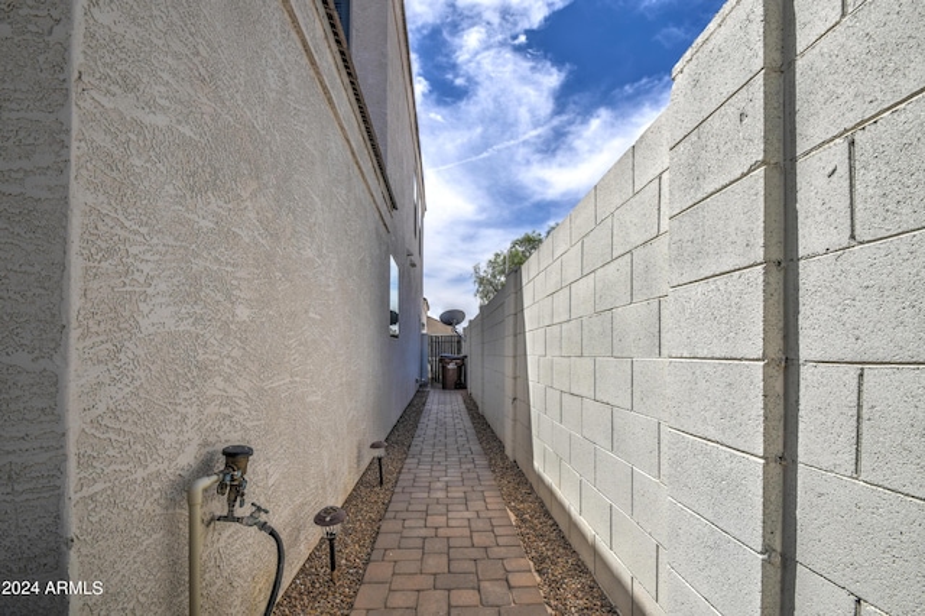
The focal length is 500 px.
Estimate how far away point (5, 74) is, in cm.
95.1
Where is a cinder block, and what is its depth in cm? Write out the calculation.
Pixel: (726, 143)
Opposite edges: (671, 211), (778, 80)
Size in the image = √((778 - 671)² + (211 - 80)²) = 169 px
Actual size ≈ 42.1 cm
Distance from the camera = focal length · actual size / size in the image = 500 · 42.1 / 169 = 124.6 cm
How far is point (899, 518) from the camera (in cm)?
89.2
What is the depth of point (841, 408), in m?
0.99
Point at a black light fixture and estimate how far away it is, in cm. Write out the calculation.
Pixel: (331, 528)
Opposite edges: (330, 505), (333, 576)
Size in the image = √((333 - 330)² + (576 - 505)²) = 71 px
Actual size ≈ 30.0 cm
Distance from the camera = focal length · actual size / size in the image = 500 · 30.0 / 71 = 211.3 cm
